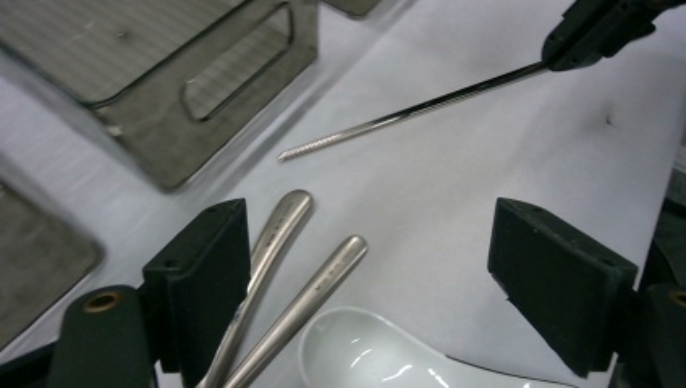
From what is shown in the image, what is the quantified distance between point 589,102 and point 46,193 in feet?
1.178

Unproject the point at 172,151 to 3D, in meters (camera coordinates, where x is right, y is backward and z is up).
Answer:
(-0.089, -0.181, 0.022)

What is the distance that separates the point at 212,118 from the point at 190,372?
153 mm

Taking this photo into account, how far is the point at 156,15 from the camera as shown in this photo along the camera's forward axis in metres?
0.272

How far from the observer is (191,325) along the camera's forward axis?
67 mm

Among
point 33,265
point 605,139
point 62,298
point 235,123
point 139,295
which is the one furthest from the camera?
point 605,139

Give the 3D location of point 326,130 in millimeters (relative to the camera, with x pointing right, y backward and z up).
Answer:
(-11, -230, 42)

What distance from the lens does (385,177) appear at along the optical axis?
21.5 cm

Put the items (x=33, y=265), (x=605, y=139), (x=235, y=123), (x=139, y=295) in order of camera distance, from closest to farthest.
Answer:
(x=139, y=295), (x=33, y=265), (x=235, y=123), (x=605, y=139)

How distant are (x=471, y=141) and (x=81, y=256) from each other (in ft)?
0.752

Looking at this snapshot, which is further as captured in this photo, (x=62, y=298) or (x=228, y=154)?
(x=228, y=154)

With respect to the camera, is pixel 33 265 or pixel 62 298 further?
pixel 62 298

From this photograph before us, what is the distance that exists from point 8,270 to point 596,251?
0.197 meters

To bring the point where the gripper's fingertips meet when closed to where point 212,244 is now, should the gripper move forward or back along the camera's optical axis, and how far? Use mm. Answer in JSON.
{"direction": "back", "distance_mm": 38}

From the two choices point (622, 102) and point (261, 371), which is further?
point (622, 102)

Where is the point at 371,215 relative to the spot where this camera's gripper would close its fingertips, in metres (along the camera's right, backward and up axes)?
(0.007, -0.089, -0.005)

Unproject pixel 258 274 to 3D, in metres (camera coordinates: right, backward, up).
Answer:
(-0.044, -0.184, -0.042)

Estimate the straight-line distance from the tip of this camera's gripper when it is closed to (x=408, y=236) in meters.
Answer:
0.090

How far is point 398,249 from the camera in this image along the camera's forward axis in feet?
0.636

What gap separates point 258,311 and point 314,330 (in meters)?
0.030

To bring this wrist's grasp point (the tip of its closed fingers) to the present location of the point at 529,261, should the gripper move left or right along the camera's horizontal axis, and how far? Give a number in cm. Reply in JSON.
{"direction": "right", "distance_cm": 3.5}

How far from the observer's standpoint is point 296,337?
171 millimetres

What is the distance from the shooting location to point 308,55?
9.65 inches

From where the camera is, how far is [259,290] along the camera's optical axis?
18.0cm

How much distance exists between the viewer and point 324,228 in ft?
0.649

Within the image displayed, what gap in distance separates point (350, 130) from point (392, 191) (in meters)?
0.051

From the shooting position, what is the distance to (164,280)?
0.207ft
